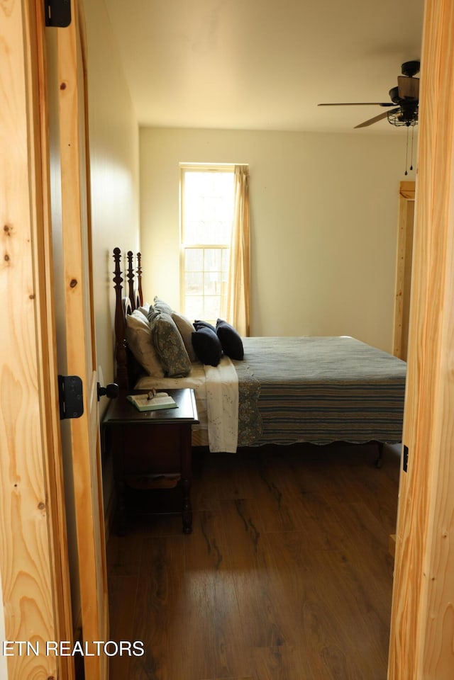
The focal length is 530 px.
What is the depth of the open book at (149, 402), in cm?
292.0
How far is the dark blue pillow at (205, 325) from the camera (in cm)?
441.0
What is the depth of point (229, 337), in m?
4.168
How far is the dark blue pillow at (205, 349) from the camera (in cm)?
386.9
